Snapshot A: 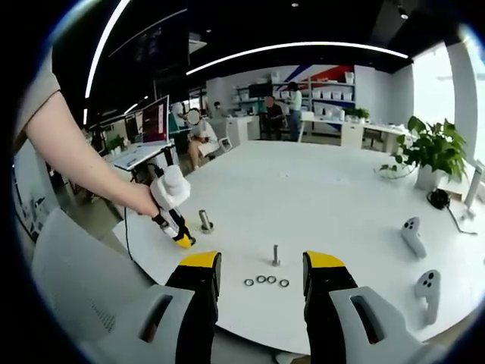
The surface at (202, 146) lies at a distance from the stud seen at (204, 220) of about 218.4 centimeters.
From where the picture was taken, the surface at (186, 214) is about 48.8 centimeters away.
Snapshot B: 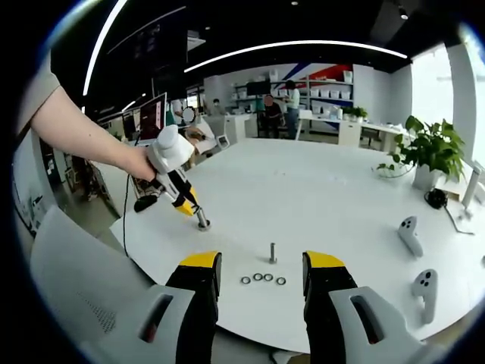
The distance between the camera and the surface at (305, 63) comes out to 421.1 centimeters.
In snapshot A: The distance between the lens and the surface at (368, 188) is 52.0 centimeters.
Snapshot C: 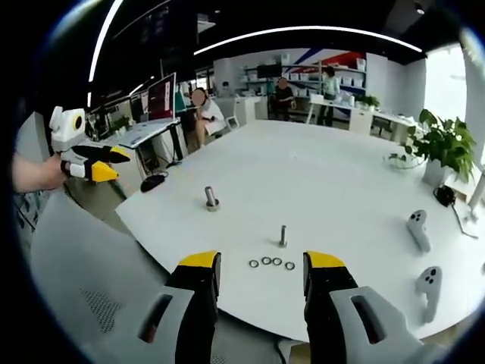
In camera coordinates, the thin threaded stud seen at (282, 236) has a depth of 28.8 centimeters.
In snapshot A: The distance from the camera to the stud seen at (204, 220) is 39.0 centimeters.
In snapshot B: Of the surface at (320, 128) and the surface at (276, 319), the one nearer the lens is the surface at (276, 319).
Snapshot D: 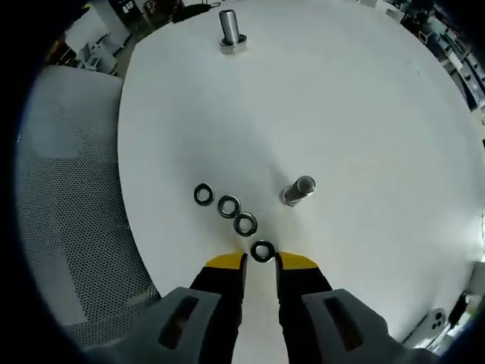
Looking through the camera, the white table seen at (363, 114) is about 13.3 centimeters away.
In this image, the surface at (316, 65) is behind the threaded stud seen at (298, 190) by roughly 7.7 centimeters.
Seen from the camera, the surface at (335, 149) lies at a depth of 13.0 centimeters.
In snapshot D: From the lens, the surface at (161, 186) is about 13.9 centimeters away.
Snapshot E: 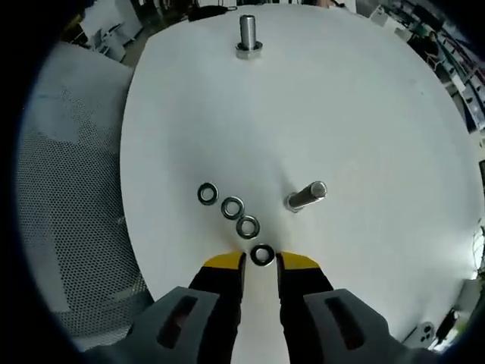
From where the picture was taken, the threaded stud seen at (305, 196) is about 8.2 centimeters away.
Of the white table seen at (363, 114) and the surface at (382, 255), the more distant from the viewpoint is the white table seen at (363, 114).
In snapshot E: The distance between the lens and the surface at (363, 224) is 12.3 centimeters.
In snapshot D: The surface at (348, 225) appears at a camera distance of 11.8 centimeters.
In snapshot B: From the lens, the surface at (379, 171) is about 63.0 centimeters away.
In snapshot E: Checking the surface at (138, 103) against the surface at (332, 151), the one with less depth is the surface at (332, 151).
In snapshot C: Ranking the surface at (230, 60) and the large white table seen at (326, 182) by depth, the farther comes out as the surface at (230, 60).
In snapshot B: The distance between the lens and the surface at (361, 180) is 57.5 centimeters.
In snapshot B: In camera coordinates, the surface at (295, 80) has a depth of 456.4 centimeters.
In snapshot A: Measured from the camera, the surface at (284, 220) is 42.9 centimeters away.
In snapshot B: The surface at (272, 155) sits 88.4 centimeters from the camera.
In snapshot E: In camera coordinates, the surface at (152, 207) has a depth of 13.1 centimeters.
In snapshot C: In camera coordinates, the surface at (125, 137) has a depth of 72.2 centimeters.
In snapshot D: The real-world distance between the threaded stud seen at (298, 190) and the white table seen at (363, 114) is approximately 13.9 centimeters.
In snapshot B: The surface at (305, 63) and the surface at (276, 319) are 616.3 centimeters apart.
